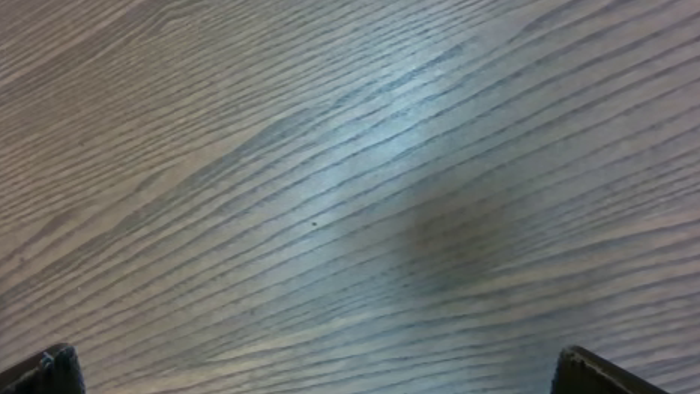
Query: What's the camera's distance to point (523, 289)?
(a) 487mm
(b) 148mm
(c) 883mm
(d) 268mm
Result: d
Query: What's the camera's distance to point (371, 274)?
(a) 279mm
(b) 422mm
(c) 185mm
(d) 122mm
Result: a
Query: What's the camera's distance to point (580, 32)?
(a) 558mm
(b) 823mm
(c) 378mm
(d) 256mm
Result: d
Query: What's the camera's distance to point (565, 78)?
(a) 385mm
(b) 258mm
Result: b
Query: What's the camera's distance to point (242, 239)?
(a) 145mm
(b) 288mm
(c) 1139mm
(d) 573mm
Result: b
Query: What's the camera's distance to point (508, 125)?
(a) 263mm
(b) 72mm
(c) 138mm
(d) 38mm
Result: a
